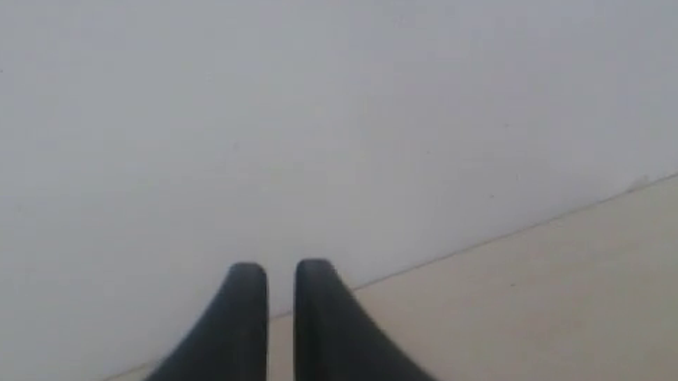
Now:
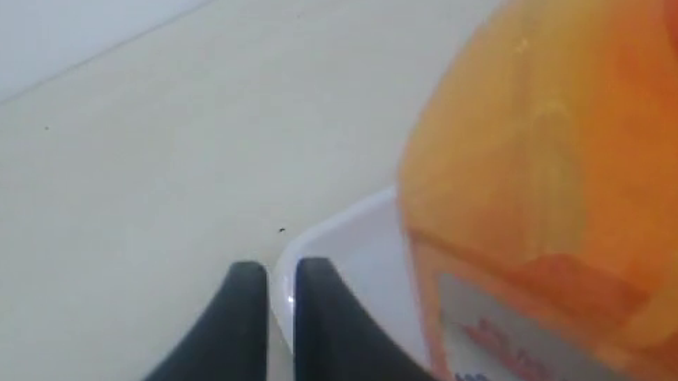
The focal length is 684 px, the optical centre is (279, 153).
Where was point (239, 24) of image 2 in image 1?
[454, 288]
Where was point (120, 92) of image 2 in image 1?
hidden
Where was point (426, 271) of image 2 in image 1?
out of view
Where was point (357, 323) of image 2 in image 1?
on the gripper
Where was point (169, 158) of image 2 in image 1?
out of view
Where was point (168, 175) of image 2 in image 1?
out of view
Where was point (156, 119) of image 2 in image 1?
hidden
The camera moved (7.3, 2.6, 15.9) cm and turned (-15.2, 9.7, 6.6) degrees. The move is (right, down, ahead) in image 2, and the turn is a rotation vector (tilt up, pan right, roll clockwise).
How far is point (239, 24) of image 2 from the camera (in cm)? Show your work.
In image 1: (454, 288)
Lens distortion: small
Corrected for the turn = (454, 288) rotated by (15.2, -9.7, -6.6) degrees = (336, 90)
Parallax in x = 336 - 239 = 97 px
Pixels from centre = 336 - 279 = 57 px
Depth = (focal length * move right - pixels from centre * move ahead) / parallax = (684 * 7.3 - 57 * 15.9) / 97 = (4993.2 - 906.3) / 97 = 4086.9 / 97 = 42.1 cm
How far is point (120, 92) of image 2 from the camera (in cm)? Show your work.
In image 1: hidden, so can't triangulate
Depth by eye ≈ 41.3 cm
